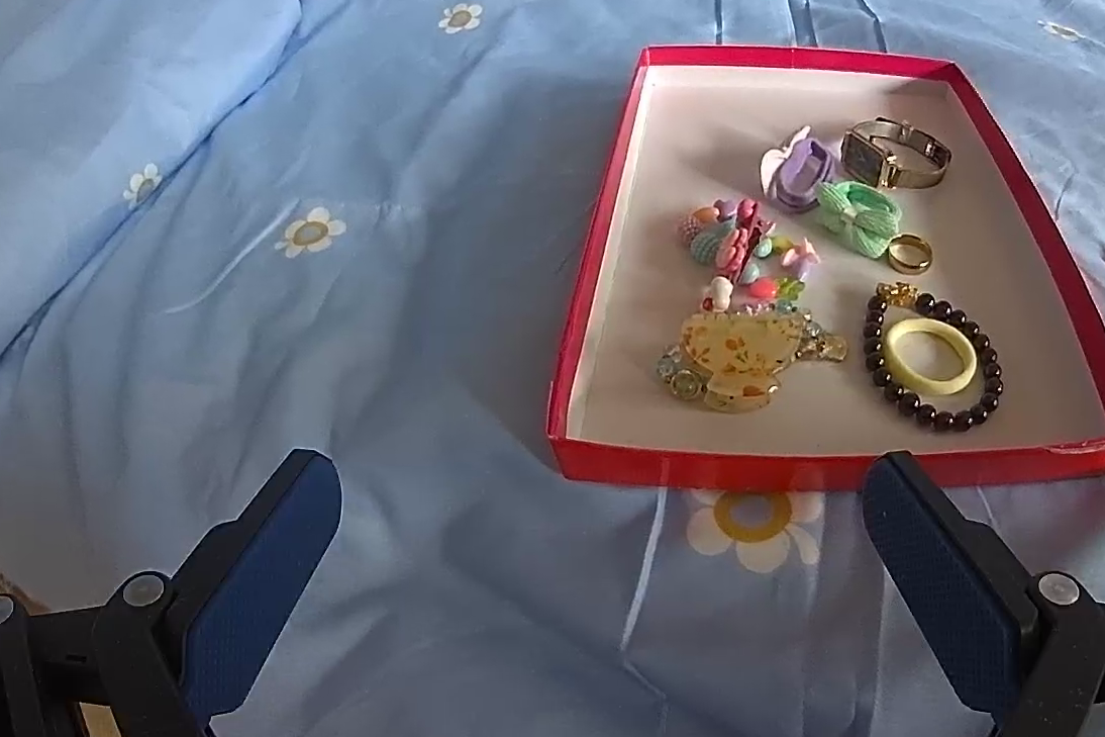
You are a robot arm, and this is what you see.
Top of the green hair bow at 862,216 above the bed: 0.031 m
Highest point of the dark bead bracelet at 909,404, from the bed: 0.020 m
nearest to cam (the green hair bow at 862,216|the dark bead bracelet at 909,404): the dark bead bracelet
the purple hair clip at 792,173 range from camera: 0.299 m
